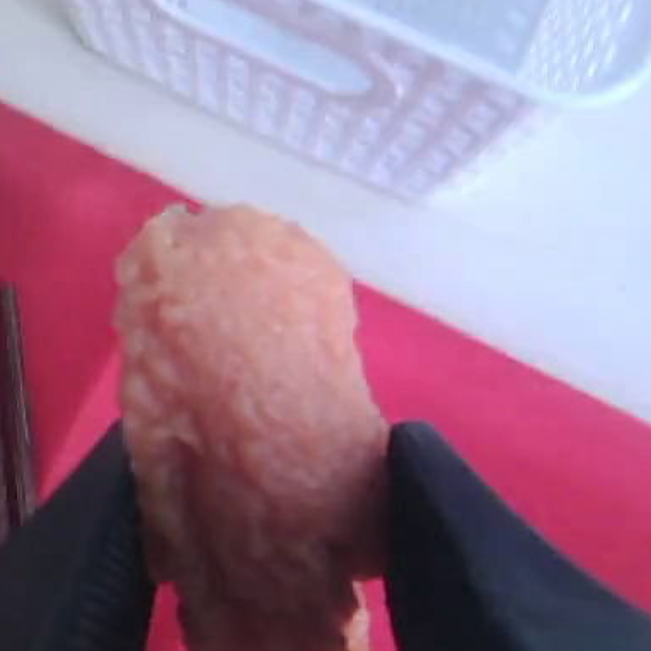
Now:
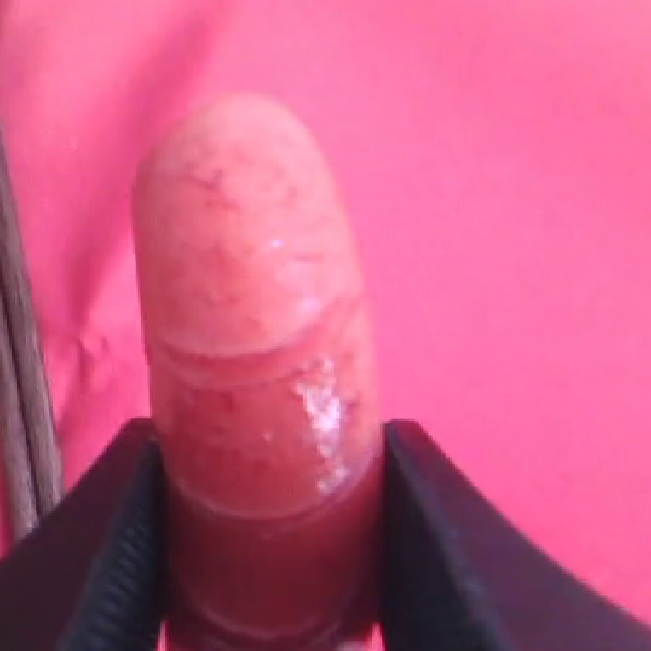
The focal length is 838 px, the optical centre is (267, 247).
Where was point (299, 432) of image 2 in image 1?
moved
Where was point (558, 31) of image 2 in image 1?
[575, 459]
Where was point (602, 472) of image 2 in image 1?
out of view
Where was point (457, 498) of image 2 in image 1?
on the gripper
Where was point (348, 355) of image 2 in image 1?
moved
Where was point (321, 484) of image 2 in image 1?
moved
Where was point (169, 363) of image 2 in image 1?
moved
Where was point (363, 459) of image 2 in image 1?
moved
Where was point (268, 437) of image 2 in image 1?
moved
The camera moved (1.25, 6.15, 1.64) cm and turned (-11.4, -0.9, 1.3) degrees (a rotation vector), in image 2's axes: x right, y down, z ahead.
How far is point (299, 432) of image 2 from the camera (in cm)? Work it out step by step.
Same point in image 1: it moved, so can't triangulate
Estimated depth ~ 9.0 cm
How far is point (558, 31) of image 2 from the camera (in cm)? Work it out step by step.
Same point in image 1: (575, 459)
Lens distortion: small
With the camera's turn undone = (575, 459) rotated by (11.4, 0.9, -1.3) degrees = (584, 282)
Shift in y = 282 - 31 = 251 px
Pixels from centre = 282 - 247 = 35 px
Depth = (focal length * move down - pixels from centre * move ahead) / shift = (838 * 6.15 - 35 * 1.64) / 251 = (5153.7 - 57.4) / 251 = 5096.3 / 251 = 20.3 cm
